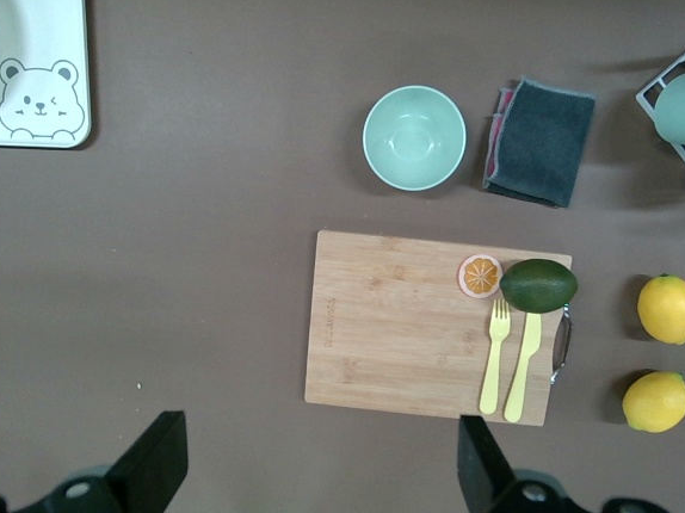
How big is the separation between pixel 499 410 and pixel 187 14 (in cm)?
65.9

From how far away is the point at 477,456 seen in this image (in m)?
0.121

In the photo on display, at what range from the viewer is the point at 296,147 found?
60.2 centimetres

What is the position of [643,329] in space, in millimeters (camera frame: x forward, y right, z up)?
(601, 404, -98)

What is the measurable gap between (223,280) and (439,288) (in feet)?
0.953

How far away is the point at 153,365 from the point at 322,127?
408mm

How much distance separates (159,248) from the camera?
0.635m

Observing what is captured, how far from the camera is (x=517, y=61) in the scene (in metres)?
0.566

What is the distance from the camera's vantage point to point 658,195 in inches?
22.67

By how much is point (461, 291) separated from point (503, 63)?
0.292m

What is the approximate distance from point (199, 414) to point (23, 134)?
1.472 feet

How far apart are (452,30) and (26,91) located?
556 mm

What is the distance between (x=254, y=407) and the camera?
0.657 m

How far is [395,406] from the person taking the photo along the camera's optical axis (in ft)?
2.067

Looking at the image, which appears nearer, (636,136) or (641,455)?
(636,136)

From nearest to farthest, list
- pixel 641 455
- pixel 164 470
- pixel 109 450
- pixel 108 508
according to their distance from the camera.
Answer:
1. pixel 108 508
2. pixel 164 470
3. pixel 641 455
4. pixel 109 450

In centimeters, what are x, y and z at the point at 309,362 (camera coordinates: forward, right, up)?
(63.0, -4.4, -14.4)

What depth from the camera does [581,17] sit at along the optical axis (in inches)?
21.79

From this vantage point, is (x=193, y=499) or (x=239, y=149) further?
(x=193, y=499)

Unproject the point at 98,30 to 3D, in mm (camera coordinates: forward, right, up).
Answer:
(599, -314, 291)

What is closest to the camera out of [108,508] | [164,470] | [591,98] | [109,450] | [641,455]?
[108,508]

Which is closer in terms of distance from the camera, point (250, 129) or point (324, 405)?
point (250, 129)

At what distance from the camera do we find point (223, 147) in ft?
1.998
